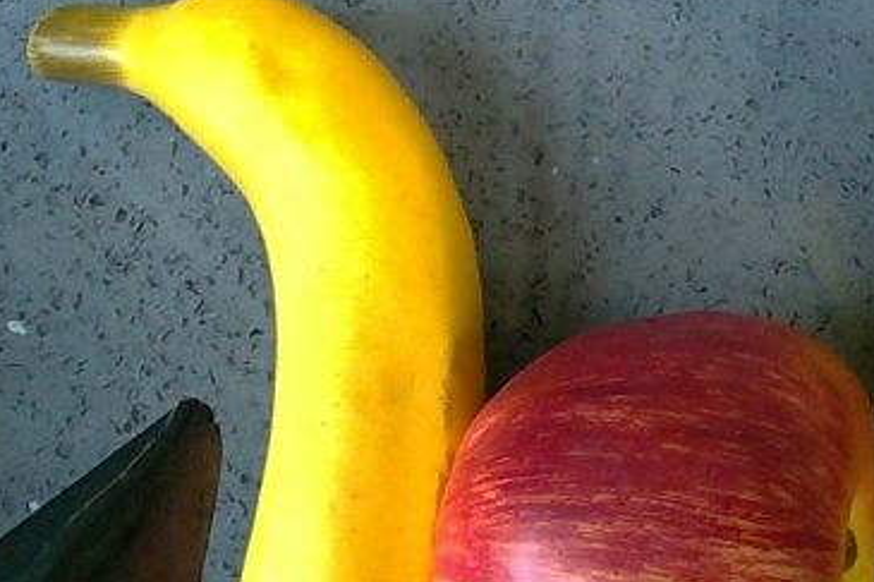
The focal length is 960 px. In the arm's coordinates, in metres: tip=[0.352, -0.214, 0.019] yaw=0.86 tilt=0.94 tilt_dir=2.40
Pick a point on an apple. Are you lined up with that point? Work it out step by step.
Apple: pixel (657, 566)
Spot straight below the gripper: (563, 480)
Gap right in the image ≈ 0.011 m
Gap up in the image ≈ -0.011 m
Image right, in the arm's axes = (cos(yaw), sin(yaw)) = (cos(0.86), sin(0.86)) = (0.652, 0.758)
Image up, in the arm's axes = (-sin(yaw), cos(yaw)) = (-0.758, 0.652)
Move = gap right · image right + gap up · image up = 0.011 · (0.652, 0.758) + (-0.011) · (-0.758, 0.652) = (0.016, 0.001) m
New position = tip + move = (0.352, -0.214) + (0.016, 0.001) = (0.368, -0.213) m
Length of the move = √(0.016² + 0.001²) = 0.016 m
Lined up (within 0.02 m)? 0.016 < 0.02, so yes
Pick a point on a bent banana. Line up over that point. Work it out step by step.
Bent banana: pixel (357, 367)
Spot straight below the gripper: (563, 480)
Gap right in the image ≈ -0.032 m
Gap up in the image ≈ 0.024 m
Image right, in the arm's axes = (cos(yaw), sin(yaw)) = (cos(0.86), sin(0.86)) = (0.652, 0.758)
Image up, in the arm's axes = (-sin(yaw), cos(yaw)) = (-0.758, 0.652)
Move = gap right · image right + gap up · image up = -0.032 · (0.652, 0.758) + 0.024 · (-0.758, 0.652) = (-0.039, -0.009) m
New position = tip + move = (0.352, -0.214) + (-0.039, -0.009) = (0.313, -0.223) m
Length of the move = √((-0.039)² + (-0.009)²) = 0.040 m
Lined up before moving (within 0.02 m)? 0.040 ≥ 0.02, so no
